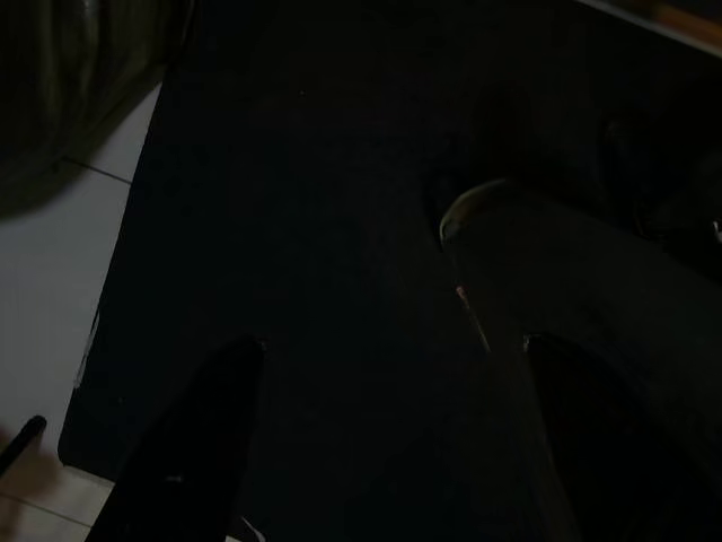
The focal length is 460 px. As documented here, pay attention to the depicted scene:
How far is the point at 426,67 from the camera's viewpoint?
587 millimetres

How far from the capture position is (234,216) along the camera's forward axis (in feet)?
2.10

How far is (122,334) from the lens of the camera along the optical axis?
2.251ft

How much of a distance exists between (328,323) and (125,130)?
1.255 ft

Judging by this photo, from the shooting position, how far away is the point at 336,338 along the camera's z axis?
2.210 feet

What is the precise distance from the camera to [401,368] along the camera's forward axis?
0.68 metres

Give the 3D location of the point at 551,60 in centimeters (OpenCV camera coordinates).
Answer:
(23.7, -26.5, 58.0)

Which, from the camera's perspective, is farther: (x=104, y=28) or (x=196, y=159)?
(x=196, y=159)

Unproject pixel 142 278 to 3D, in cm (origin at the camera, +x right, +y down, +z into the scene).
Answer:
(-31.9, 1.2, 66.6)

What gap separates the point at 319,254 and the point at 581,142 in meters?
0.38

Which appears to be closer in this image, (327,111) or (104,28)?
(104,28)

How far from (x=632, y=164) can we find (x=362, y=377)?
1.541 feet

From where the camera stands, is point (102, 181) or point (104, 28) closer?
point (104, 28)

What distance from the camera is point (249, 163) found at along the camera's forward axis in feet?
2.05

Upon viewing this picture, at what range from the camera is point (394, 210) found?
630mm

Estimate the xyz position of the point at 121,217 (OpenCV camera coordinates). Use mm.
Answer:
(-340, -74, 647)

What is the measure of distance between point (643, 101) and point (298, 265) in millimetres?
501

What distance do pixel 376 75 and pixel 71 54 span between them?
0.34 m

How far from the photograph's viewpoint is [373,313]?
66.3 centimetres

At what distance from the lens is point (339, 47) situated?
586 mm

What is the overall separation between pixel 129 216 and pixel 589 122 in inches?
24.95
